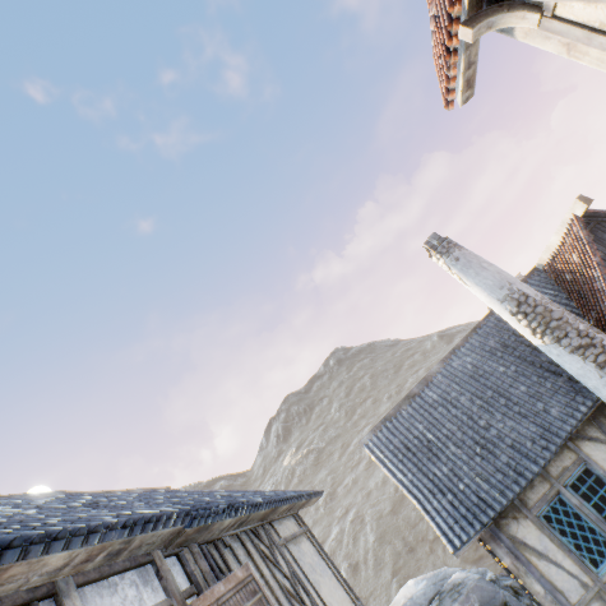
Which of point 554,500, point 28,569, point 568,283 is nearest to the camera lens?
point 28,569

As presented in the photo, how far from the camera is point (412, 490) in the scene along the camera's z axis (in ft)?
34.3

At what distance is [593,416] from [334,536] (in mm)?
48338

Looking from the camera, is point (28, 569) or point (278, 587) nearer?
point (28, 569)

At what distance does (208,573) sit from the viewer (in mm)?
5298

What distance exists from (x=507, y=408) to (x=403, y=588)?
629 centimetres

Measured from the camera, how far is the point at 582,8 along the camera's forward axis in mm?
3319

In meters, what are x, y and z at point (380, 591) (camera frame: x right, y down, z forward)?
(6.34, 23.69, 36.52)

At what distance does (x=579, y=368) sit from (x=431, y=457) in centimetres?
400

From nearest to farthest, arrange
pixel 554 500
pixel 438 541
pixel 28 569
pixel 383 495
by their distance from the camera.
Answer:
pixel 28 569 < pixel 554 500 < pixel 438 541 < pixel 383 495

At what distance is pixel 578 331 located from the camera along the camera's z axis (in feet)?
29.7

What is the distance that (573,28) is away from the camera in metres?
3.47

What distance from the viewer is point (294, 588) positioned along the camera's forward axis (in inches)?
281

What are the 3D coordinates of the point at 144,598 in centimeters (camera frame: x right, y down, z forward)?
(-152, 279, 411)

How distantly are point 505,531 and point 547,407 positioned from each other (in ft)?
9.21

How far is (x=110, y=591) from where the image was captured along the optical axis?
150 inches

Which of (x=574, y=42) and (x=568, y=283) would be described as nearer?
(x=574, y=42)

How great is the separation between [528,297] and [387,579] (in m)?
36.5

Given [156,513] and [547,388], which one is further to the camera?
[547,388]

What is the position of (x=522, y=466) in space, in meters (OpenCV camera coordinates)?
(4.65, 3.41, 9.22)

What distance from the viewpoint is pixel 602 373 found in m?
8.74

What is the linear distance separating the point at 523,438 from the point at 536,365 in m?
2.08

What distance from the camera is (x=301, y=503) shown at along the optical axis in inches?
381
